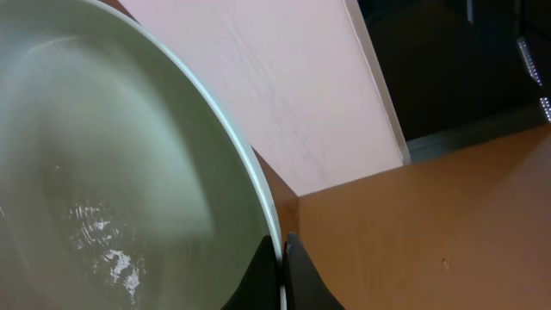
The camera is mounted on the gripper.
Estimate how far from the lens the spot at (328,93) is. Report lengths in centimeters. 68.1
Estimate how far from the lens the pale blue-green plate at pixel (113,173) is. Report lengths in centimeters. 13.6
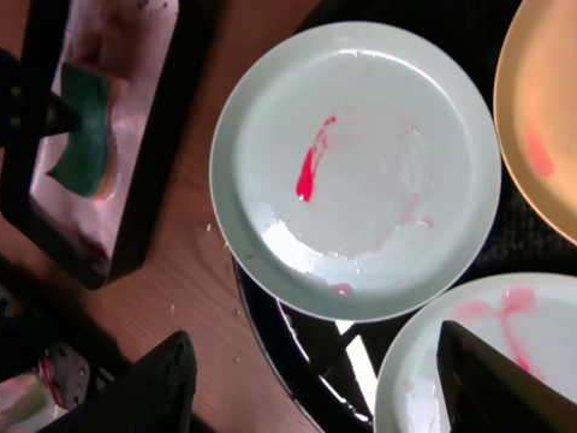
Estimate how far from the lens the spot at (113,277) is. Report lengths in centimeters. 35.4
Estimate how far from the lens the spot at (260,208) is. Report lengths in centimeters. 28.7
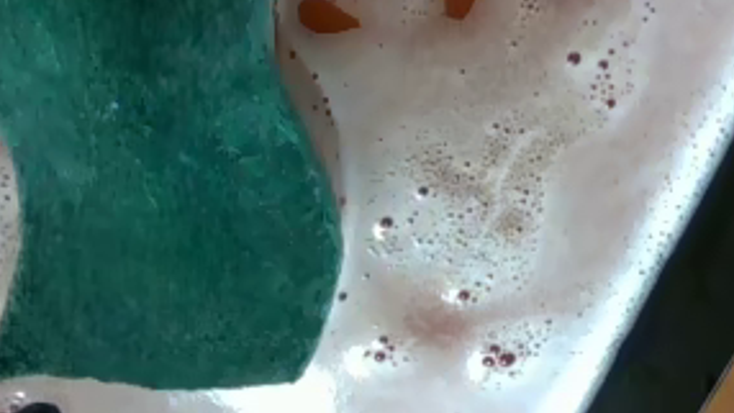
Estimate how far from the lens the green sponge at pixel (134,80) is. Report lengths in centimeters. 14.5
Estimate how far from the lens the spot at (576,11) is. Report lengths in centimeters. 18.0
